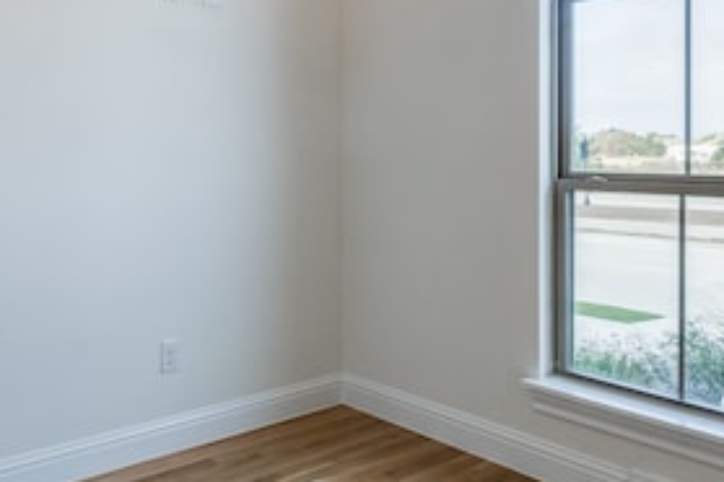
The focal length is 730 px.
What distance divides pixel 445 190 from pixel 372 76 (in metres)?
0.63

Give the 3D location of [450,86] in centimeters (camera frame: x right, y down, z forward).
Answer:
(33, -62, 294)

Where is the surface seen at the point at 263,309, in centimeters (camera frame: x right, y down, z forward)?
(-44, 29, 317)

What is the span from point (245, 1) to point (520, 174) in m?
1.30

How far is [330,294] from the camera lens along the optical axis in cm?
345

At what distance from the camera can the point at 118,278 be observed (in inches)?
105

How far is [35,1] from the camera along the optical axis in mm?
2296

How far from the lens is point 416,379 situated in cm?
322

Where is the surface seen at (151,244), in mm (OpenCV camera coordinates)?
(-818, 14, 2744)

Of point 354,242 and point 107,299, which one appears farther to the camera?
point 354,242

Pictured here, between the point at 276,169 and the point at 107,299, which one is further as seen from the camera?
the point at 276,169

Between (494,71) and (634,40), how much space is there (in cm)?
47

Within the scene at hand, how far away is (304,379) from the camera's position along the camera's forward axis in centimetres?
338

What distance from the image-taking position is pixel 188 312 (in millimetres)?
2898

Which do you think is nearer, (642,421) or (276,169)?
(642,421)

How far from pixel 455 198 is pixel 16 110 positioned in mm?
1685

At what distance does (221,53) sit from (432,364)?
1.54 metres

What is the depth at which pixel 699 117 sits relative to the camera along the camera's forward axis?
8.00 ft

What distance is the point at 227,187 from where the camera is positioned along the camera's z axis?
2.97 metres

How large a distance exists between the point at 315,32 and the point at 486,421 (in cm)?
177

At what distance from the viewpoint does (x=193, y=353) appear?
2.93m
